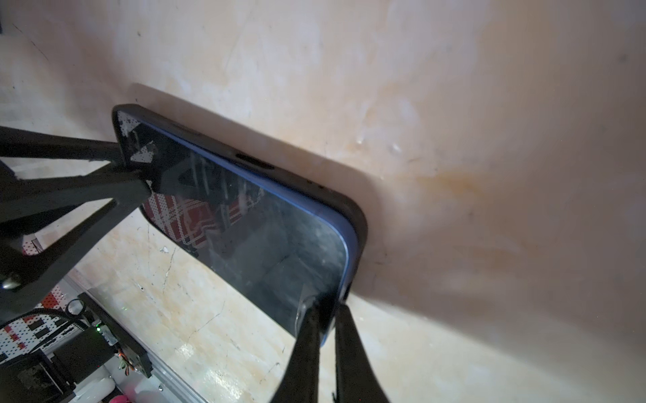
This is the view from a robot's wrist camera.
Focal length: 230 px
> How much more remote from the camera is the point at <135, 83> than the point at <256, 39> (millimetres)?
38
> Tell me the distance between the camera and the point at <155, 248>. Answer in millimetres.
184
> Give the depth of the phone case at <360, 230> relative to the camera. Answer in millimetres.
77
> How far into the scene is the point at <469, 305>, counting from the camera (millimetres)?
75
